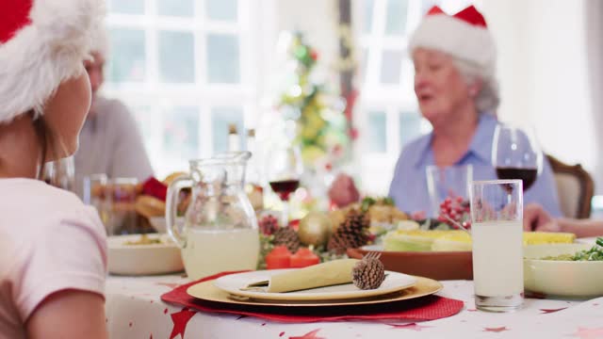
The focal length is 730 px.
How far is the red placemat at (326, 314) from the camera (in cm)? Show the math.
Opposite edges: (160, 297), (463, 302)
Physical size ≈ 34.9 cm
Apparent size = √((463 - 160)² + (302 - 297)²) = 303 px
Depth = focal length × physical size / apparent size = 730 × 34.9 / 303 = 84.1 cm
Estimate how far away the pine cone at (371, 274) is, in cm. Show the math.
Opposite edges: (352, 274), (385, 274)
Physical size ≈ 4.0 cm
Apparent size = 385 - 352 = 33 px
Depth = focal length × physical size / apparent size = 730 × 4.0 / 33 = 88.5 cm
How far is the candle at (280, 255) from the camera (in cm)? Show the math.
Opposite edges: (265, 257), (290, 257)
Physical size ≈ 4.3 cm
Apparent size = 290 - 265 = 25 px
Depth = focal length × physical size / apparent size = 730 × 4.3 / 25 = 125.6 cm
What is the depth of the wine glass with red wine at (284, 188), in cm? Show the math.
Opposite edges: (288, 145), (283, 225)
Physical size ≈ 19.6 cm
Apparent size = √((288 - 283)² + (225 - 145)²) = 80 px
Depth = focal length × physical size / apparent size = 730 × 19.6 / 80 = 178.9 cm
